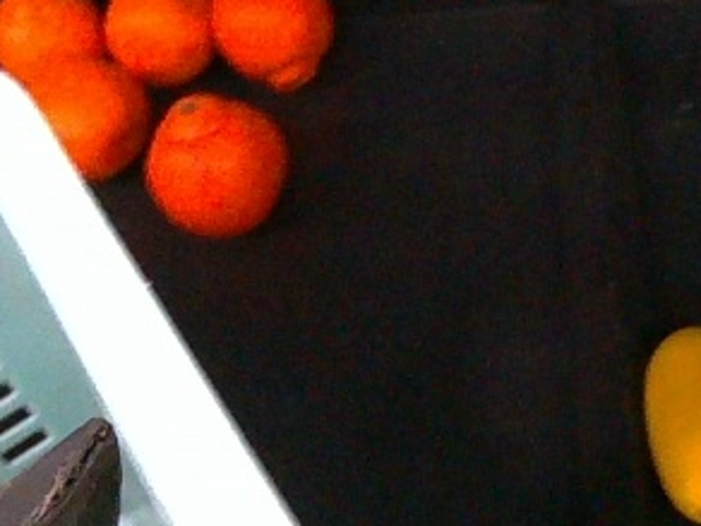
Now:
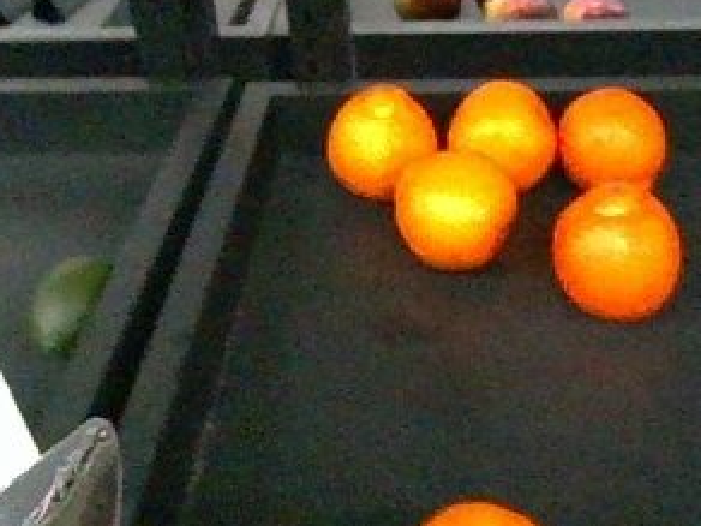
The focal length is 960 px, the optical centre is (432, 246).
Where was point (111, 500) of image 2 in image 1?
on the gripper
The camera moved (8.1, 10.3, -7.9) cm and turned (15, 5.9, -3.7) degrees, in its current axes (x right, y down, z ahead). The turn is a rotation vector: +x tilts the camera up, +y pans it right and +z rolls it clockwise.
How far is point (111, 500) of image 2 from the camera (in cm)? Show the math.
Match in image 1: it moves with the camera, so can't triangulate
Depth ≈ 9.8 cm
